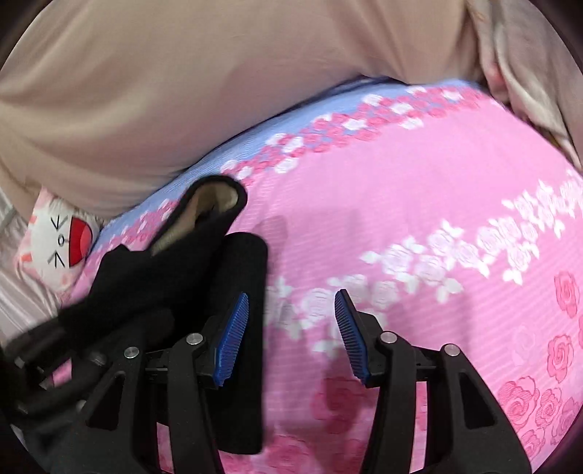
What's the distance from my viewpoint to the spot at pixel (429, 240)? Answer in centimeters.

around 15.1 cm

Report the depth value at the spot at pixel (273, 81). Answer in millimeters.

around 327 mm

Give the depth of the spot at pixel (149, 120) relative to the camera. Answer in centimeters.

around 32.2 cm

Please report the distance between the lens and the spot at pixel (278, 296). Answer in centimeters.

around 17.9 cm

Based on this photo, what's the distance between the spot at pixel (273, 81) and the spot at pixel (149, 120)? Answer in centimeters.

around 24.5 cm

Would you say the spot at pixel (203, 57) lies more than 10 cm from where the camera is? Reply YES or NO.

YES

